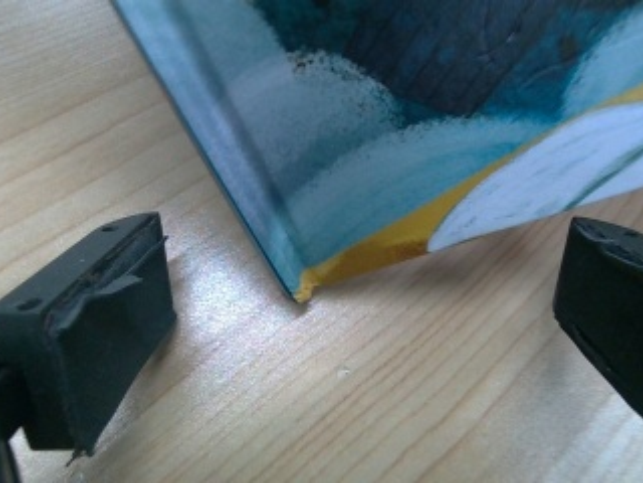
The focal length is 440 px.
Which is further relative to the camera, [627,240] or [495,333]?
[495,333]

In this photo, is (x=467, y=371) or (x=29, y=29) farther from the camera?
(x=29, y=29)

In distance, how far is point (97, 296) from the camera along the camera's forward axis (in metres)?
0.065

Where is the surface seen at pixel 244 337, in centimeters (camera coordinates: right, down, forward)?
(-1.7, 2.1, 9.8)

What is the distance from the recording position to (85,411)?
0.209ft

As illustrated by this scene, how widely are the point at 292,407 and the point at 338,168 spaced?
0.175 ft

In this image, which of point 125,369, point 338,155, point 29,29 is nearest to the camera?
point 125,369

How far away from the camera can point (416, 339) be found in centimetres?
10.2

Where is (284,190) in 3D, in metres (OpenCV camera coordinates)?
(-0.008, -0.012, 0.100)

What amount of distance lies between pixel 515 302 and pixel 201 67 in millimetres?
90

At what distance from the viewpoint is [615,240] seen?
0.078 metres

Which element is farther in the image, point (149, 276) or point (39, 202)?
point (39, 202)

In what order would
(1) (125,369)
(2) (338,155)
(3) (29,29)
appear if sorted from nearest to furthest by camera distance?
(1) (125,369), (2) (338,155), (3) (29,29)

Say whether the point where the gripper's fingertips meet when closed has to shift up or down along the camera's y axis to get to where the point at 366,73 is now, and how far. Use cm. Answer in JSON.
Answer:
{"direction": "up", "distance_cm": 3.8}

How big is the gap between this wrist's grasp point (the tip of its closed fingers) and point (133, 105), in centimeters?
7.5

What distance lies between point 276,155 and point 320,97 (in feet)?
0.052

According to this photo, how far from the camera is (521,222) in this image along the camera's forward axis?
0.347 feet

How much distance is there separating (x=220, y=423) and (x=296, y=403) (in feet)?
0.053

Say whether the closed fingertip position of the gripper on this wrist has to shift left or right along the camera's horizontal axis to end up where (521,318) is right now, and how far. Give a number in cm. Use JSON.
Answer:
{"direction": "right", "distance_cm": 3.6}

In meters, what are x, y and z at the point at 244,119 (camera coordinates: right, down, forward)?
(-0.017, -0.026, 0.094)

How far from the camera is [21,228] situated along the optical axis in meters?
0.103

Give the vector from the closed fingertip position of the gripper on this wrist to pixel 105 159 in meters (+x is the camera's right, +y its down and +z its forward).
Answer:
(-0.068, -0.023, 0.001)

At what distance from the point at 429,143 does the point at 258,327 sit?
57mm

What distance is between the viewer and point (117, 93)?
0.394 ft

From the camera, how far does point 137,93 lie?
0.396 ft

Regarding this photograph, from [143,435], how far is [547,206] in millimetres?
105

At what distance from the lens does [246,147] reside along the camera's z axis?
9.6cm
